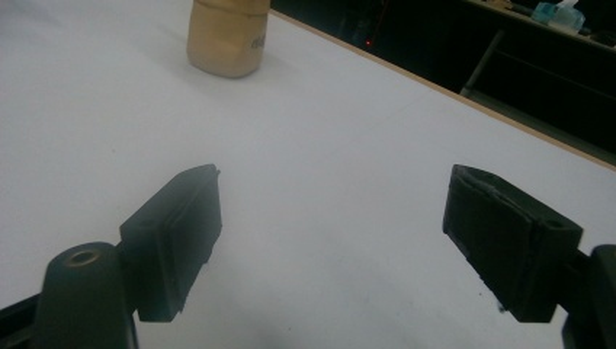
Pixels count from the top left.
### Depth of the cup seen at [227, 37] from the viewer? Answer in a sentence.
I'd say 11.1 in.

### Depth reading at the point at [362, 45]? Answer in a sentence.
It's roughly 77.7 in from the lens.

### Camera-to-point at [340, 198] range? Answer in a sentence.
It's roughly 8.2 in from the lens.

### How much distance lies between the point at [615, 189] and the cup seen at [227, 37], point to point? Tell me briefly.
Roughly 16.4 in in a straight line.

### I'd like the distance from the camera to the point at [615, 189]. Tell me briefly.
Roughly 12.8 in from the viewpoint.

### farther from camera: the point at [115, 119] or the point at [436, 134]? Tell me briefly.
the point at [436, 134]

### Who's farther from the camera here, the point at [157, 311] or the point at [371, 224]? Answer in a sentence.
The point at [371, 224] is further.

### From the point at [362, 45], how far is the point at [371, 224]? Tell me briefly.
Close to 78.2 in.

